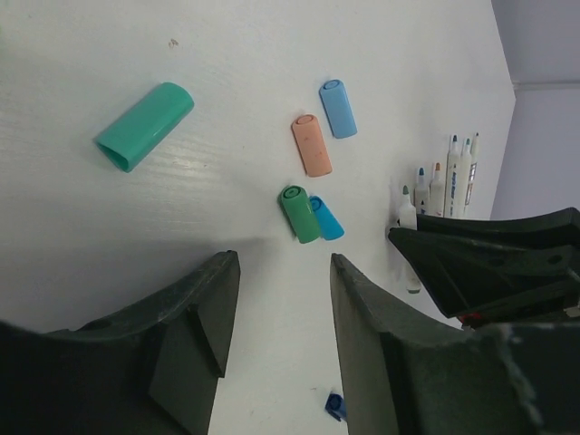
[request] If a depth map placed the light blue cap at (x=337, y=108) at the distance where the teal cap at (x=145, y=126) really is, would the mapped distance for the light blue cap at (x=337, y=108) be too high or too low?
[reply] Too low.
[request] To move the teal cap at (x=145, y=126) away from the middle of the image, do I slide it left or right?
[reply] Left.
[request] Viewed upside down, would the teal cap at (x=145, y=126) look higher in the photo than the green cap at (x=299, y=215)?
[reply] No.
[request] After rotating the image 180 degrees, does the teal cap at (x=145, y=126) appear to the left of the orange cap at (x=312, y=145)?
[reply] No.
